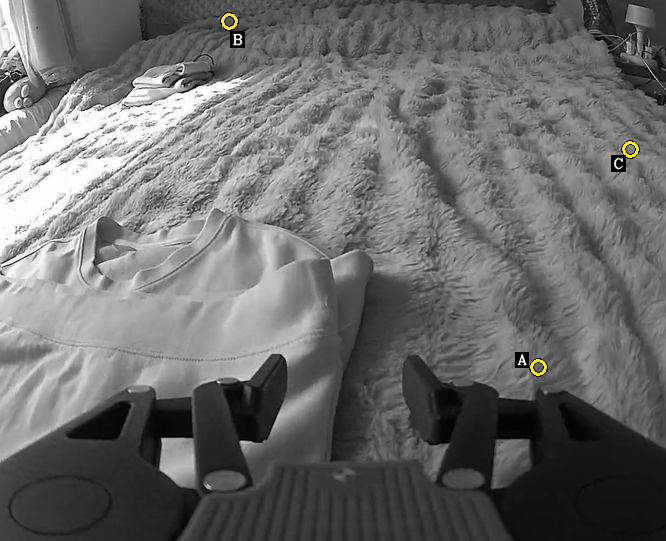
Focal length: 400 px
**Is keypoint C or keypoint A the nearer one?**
keypoint A

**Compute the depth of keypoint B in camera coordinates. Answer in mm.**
1641 millimetres

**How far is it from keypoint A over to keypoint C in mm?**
414 millimetres

